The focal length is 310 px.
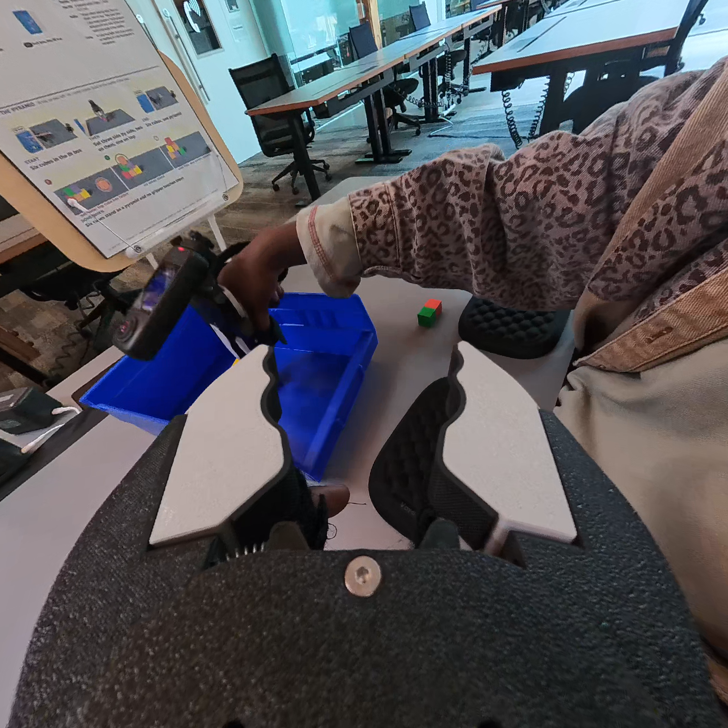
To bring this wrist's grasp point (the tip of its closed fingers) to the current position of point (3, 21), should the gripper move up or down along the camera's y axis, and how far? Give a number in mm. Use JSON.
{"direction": "up", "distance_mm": 418}

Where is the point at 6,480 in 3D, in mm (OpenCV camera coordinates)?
(-509, 166, 435)

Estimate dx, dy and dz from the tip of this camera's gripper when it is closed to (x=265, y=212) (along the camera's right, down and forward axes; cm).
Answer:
(-98.4, -150.4, 289.9)

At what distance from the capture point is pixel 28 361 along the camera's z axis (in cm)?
205.5

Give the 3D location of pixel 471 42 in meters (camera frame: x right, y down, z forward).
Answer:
(1.386, -4.148, 3.938)

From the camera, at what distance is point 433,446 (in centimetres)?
31.6

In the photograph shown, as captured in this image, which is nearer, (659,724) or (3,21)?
(659,724)

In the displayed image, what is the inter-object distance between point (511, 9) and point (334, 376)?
18.887ft

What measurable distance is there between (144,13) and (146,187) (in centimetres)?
492.4

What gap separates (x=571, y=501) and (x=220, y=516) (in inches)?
2.87

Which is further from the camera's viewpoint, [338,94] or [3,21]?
[338,94]

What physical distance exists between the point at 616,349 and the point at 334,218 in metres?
0.289

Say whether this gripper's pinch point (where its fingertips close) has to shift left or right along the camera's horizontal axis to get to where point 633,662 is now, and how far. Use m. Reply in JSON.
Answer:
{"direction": "right", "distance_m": 0.039}

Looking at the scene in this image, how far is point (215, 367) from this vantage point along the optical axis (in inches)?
19.85

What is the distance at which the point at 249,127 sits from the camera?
180.32 inches

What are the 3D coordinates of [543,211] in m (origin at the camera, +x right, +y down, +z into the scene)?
(0.163, -0.138, 0.277)

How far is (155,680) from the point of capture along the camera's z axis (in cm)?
4.0

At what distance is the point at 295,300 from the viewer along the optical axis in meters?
0.413

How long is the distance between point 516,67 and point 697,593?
1.977 m

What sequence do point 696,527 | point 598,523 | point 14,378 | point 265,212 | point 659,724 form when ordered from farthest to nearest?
point 265,212, point 14,378, point 696,527, point 598,523, point 659,724

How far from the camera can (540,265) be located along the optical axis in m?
0.311

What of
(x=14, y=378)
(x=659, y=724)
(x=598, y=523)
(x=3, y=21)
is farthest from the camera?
(x=14, y=378)

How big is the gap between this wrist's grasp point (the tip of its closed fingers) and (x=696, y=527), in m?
0.251

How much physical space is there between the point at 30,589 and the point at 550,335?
25.51 inches

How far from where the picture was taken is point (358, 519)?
0.301 m

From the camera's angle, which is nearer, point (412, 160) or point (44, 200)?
point (44, 200)

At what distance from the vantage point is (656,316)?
234 millimetres
